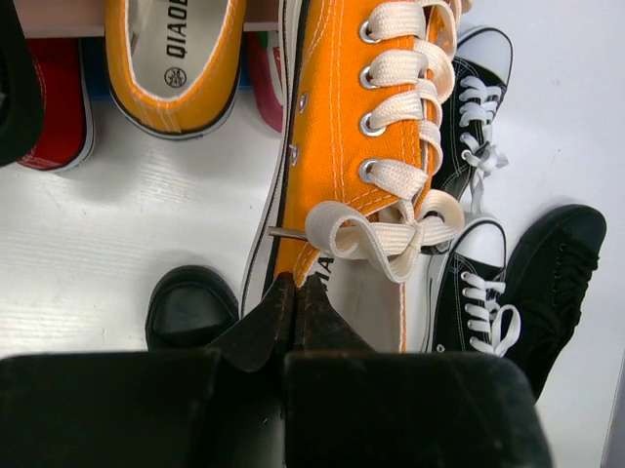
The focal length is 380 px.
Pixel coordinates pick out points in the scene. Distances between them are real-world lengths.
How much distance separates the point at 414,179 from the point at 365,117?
27 mm

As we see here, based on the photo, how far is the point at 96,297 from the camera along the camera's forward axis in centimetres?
34.5

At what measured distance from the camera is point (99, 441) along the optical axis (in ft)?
0.10

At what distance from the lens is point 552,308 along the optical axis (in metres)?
0.42

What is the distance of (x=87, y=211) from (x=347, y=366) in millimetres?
369

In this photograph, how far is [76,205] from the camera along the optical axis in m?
0.34

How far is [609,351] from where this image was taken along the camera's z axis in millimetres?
533

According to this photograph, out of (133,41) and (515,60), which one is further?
(515,60)

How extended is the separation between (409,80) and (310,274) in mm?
75

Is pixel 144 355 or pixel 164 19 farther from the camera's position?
pixel 164 19

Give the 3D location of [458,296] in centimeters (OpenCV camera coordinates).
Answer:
(15.1, 6.1, 40.2)

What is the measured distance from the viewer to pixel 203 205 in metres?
0.36

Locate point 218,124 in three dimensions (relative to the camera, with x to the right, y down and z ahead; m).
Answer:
(-0.052, -0.062, 0.206)

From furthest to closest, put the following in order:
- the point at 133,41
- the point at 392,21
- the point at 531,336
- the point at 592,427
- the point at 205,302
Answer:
the point at 592,427 → the point at 531,336 → the point at 205,302 → the point at 133,41 → the point at 392,21

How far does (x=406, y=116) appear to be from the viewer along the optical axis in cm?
12.8

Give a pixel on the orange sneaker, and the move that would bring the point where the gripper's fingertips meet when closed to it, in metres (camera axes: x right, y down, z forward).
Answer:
(352, 146), offset (0.018, -0.048, -0.018)

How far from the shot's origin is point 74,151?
0.29m

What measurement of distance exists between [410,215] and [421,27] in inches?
2.60
